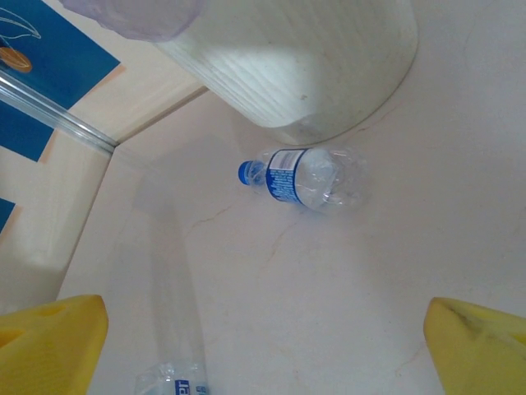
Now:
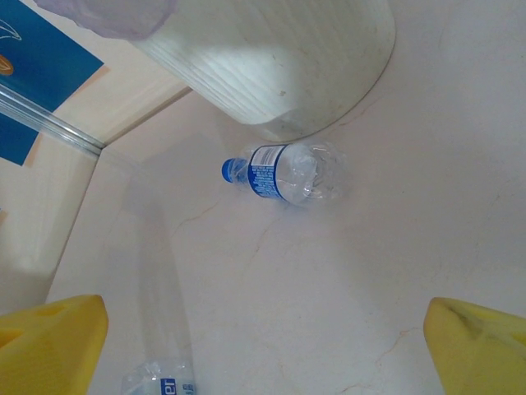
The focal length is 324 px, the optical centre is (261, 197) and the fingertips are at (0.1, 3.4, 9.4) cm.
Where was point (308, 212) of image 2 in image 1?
[327, 217]
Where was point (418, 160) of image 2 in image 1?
[442, 168]
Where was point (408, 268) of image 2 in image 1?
[429, 278]
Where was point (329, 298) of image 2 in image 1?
[347, 305]
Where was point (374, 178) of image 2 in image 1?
[395, 185]
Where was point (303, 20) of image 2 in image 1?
[328, 25]
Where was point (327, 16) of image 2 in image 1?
[352, 20]
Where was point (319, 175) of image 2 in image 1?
[339, 181]
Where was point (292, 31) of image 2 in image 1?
[316, 35]
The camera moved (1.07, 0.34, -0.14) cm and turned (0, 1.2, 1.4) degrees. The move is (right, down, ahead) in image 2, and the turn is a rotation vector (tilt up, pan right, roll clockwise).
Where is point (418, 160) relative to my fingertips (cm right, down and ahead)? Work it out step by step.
In image 1: (442, 168)
Lens distortion: small
With the camera's turn undone = (442, 168) rotated by (0, -1.2, -1.4) degrees = (432, 164)
Disparity in x = 432 − 418 = 14 px
Pixels from centre = 432 − 261 = 171 px
Depth = (focal length × move right − pixels from centre × move ahead) / disparity = (324 × 1.07 − 171 × (-0.14)) / 14 = (346.68 − (-23.94)) / 14 = 370.62 / 14 = 26.5 cm
Right of the camera ≈ 13.0 cm
Down from the camera ≈ -3.1 cm
Offset = (right, down, depth) − fingertips = (13.0, -3.1, 26.5) − (0.1, 3.4, 9.4) = (12.9, -6.5, 17.1) cm
Would the fingertips close on that exact spot? no
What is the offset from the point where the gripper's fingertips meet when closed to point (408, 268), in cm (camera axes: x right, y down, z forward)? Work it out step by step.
In image 1: (429, 278)
Lens distortion: small, but there's too little parallax to triangulate reliably
Depth by eye ≈ 24.2 cm
Right of the camera = (x − centre x) × depth / focal length = (408 − 261) × 24.2 / 324 = 11.0 cm
Down from the camera = (y − centre y) × depth / focal length = (268 − 197) × 24.2 / 324 = 5.3 cm
Offset = (right, down, depth) − fingertips = (11.0, 5.3, 24.2) − (0.1, 3.4, 9.4) = (10.9, 1.9, 14.8) cm
Would the fingertips close on that exact spot? no
